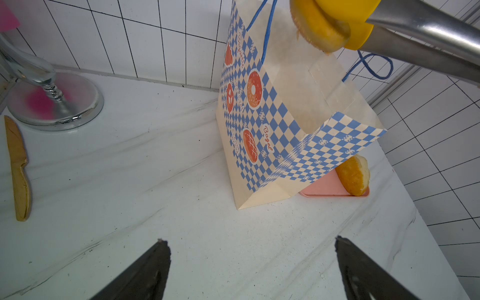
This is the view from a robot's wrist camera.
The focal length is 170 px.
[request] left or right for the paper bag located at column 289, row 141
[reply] right
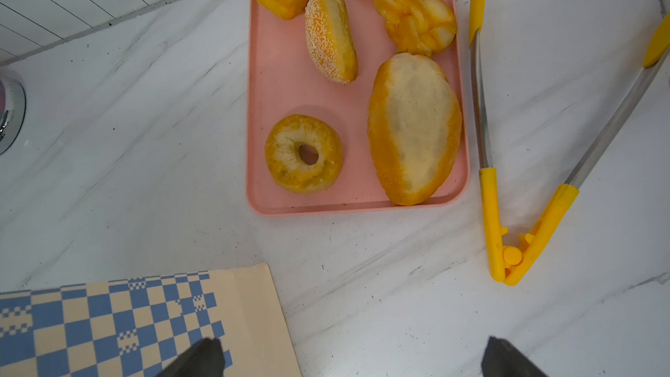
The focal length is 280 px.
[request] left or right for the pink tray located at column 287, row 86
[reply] left
